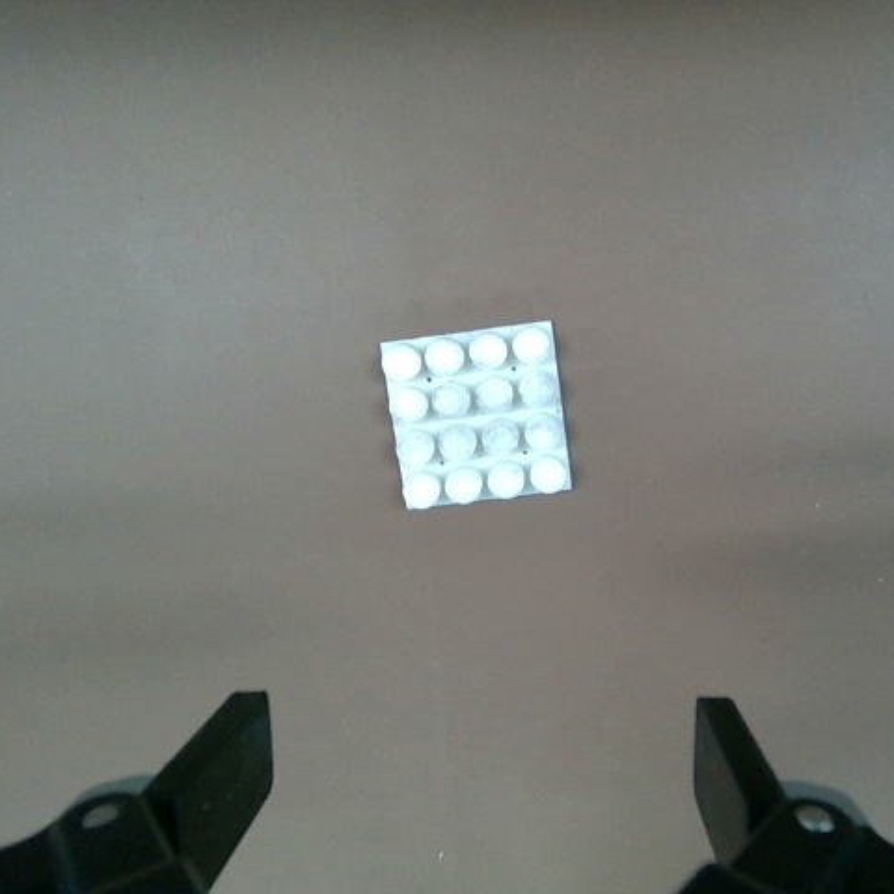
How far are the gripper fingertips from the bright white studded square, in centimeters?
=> 38.4 cm.
